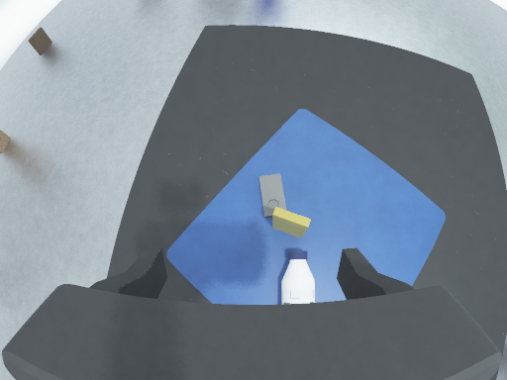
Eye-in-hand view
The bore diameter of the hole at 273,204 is 2 cm.
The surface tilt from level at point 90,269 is 0°.
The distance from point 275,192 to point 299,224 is 11 cm.
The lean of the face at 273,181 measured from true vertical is 90°.
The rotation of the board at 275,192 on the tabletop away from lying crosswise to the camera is 83°.
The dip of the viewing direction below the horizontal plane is 69°.
